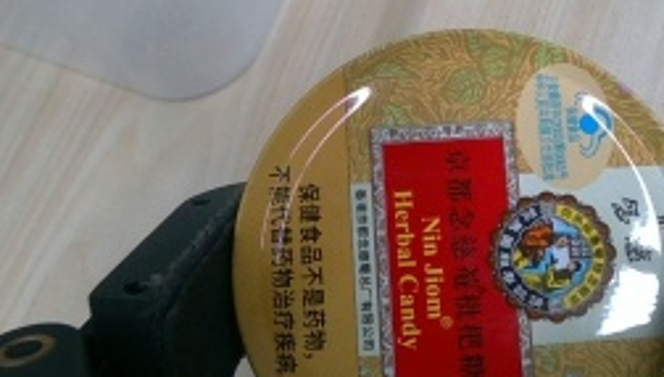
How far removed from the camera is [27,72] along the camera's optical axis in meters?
0.205

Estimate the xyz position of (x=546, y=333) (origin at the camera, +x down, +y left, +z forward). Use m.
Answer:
(0.019, -0.028, 0.072)

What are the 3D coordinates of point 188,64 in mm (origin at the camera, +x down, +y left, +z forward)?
(-41, 46, 196)

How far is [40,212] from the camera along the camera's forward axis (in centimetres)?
19.3

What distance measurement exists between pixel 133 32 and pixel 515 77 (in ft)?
0.525

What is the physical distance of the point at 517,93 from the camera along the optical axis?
0.246 feet

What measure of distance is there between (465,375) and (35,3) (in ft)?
0.659

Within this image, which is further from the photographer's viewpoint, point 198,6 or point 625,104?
point 198,6

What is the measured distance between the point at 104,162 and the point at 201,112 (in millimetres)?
34

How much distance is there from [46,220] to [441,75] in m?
0.157

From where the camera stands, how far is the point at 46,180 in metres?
0.195

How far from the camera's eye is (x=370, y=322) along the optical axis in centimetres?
7.6

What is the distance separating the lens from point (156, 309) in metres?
0.067

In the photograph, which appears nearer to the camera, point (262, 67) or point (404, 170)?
point (404, 170)

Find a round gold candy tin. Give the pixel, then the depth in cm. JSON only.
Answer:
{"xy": [472, 262], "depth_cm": 7.4}

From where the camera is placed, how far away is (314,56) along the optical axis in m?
0.190

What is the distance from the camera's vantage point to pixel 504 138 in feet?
0.244
